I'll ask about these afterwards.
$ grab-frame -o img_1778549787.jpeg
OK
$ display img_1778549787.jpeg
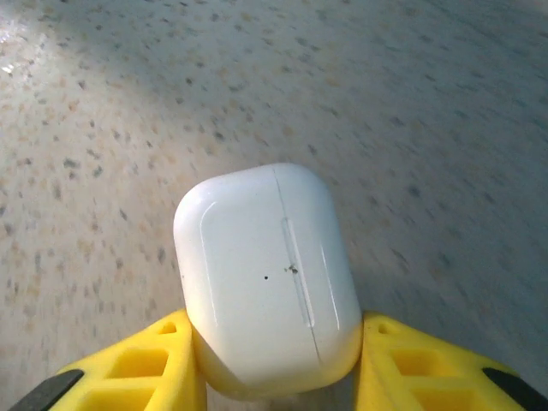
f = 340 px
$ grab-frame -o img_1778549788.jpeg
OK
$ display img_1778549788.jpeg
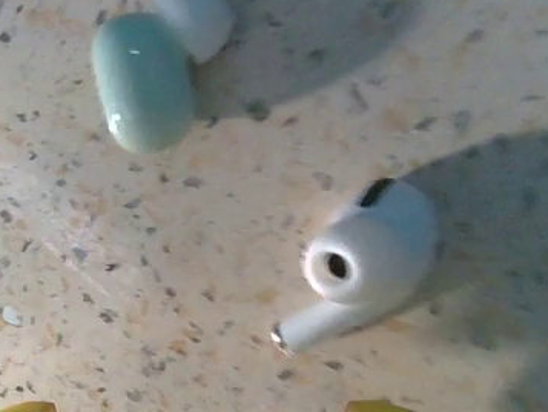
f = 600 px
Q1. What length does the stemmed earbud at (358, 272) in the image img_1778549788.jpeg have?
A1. 1.3 in

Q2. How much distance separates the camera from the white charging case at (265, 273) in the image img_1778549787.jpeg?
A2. 3.2 in

